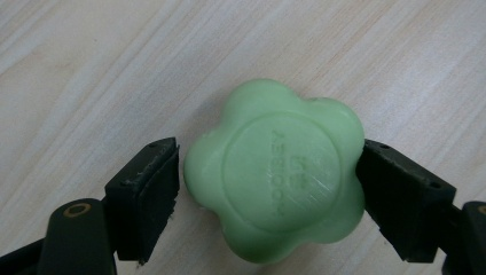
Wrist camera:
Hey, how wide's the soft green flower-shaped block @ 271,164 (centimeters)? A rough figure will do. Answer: 6
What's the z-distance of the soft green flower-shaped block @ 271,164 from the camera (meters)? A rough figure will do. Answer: 0.08
